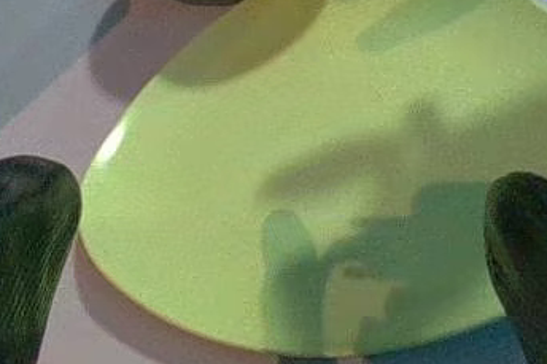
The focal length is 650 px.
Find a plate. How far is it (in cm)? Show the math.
Position in the image: (376, 156)
Opposite edges: (177, 324), (546, 8)
Size in pixels = √((546 - 177)² + (324 - 8)²) = 486 px
Real size ≈ 20.5 cm
Depth = focal length × real size / size in pixels = 650 × 20.5 / 486 = 27.4 cm
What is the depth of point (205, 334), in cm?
23.8
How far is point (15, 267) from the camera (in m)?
0.08
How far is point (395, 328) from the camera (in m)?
0.21
